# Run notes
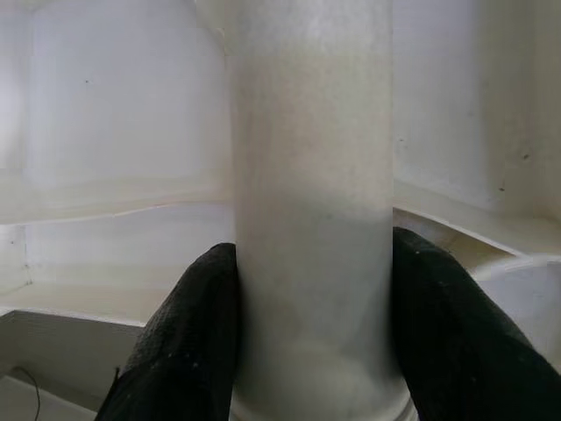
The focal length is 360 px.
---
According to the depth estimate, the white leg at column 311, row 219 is 7.2 cm from the camera.
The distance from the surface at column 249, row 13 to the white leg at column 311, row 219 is 4.4 cm.
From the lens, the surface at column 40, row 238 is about 21.9 cm away.
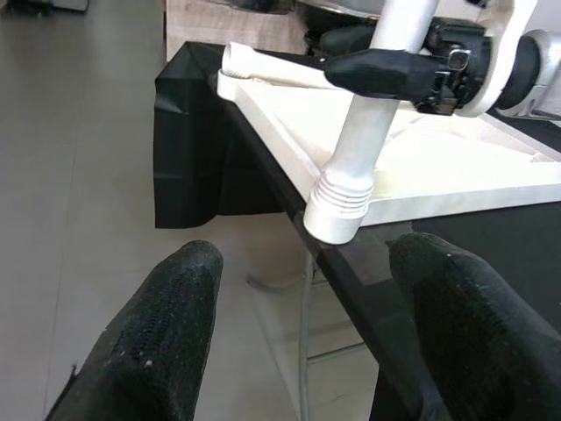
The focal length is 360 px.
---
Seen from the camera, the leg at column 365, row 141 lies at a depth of 28.2 cm.
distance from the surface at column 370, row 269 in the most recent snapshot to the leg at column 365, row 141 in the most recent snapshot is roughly 12.0 cm
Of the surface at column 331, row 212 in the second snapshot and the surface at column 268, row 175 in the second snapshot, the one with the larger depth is the surface at column 268, row 175 in the second snapshot.
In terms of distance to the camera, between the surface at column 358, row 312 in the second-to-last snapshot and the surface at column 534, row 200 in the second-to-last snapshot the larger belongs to the surface at column 534, row 200 in the second-to-last snapshot.
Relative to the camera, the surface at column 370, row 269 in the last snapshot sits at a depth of 33.0 cm.
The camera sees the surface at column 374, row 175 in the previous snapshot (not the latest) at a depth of 7.5 cm.
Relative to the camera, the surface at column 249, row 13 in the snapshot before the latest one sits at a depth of 7.2 cm.
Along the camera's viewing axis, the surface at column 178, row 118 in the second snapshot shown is 92.0 cm out.
